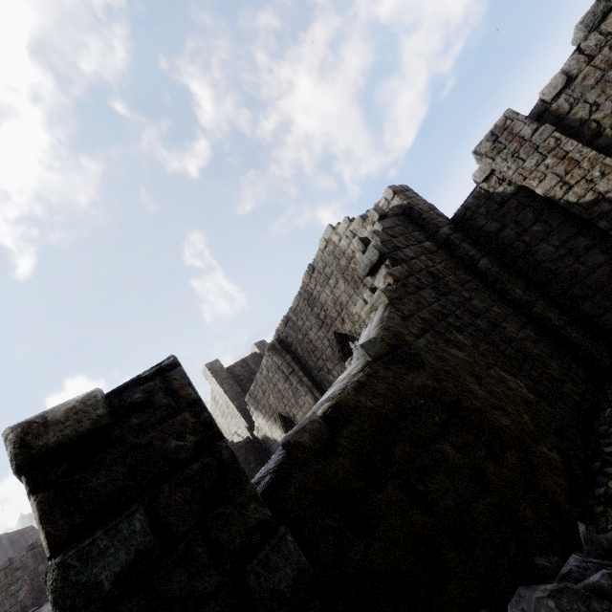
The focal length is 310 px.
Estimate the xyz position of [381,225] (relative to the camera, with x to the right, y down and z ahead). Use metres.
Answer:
(2.09, -2.25, 8.52)

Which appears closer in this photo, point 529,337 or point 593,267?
point 529,337

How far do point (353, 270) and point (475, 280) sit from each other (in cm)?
468

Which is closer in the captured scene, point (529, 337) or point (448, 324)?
point (448, 324)

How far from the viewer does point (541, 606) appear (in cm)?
253

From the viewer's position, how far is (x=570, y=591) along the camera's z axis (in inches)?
101

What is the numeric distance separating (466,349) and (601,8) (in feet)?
29.7

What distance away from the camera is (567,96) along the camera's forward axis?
7.93m

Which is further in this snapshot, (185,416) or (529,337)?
(529,337)

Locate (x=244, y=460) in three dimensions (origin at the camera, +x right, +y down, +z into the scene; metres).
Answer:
(-4.36, 10.92, 21.64)

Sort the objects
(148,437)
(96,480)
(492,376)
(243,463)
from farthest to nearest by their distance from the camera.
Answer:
(243,463)
(492,376)
(148,437)
(96,480)

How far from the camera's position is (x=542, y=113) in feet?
27.1

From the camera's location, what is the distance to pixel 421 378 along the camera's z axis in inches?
197

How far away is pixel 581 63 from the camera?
770 centimetres

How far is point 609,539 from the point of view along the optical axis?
3580 millimetres

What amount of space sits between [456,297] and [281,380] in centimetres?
1251

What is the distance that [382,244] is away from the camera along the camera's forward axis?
782cm

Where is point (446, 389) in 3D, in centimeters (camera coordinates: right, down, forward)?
(229, 137, 499)

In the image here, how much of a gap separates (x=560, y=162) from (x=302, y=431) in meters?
9.41

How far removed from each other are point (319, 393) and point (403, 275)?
977 cm

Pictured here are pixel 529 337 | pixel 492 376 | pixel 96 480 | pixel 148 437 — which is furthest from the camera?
pixel 529 337

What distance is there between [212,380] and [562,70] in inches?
999

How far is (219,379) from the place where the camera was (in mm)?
24875
